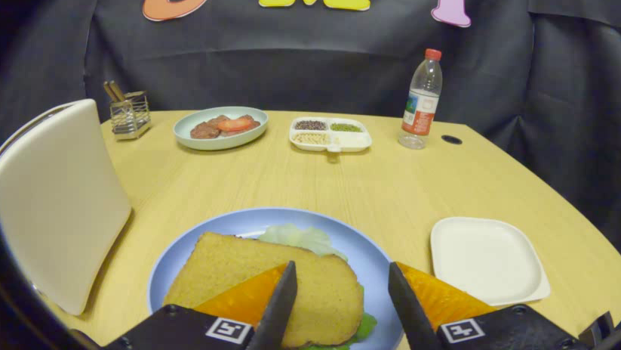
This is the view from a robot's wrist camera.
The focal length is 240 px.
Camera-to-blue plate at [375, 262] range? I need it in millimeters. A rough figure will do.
approximately 198 millimetres
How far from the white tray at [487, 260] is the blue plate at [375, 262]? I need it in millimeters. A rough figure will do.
approximately 141 millimetres
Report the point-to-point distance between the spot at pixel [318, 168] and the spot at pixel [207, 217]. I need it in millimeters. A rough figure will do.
approximately 199 millimetres
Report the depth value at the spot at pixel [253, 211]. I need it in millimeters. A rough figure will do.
approximately 252 millimetres
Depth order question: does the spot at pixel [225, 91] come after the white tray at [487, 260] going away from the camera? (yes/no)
yes
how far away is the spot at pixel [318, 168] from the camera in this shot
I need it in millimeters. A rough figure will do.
approximately 400 millimetres
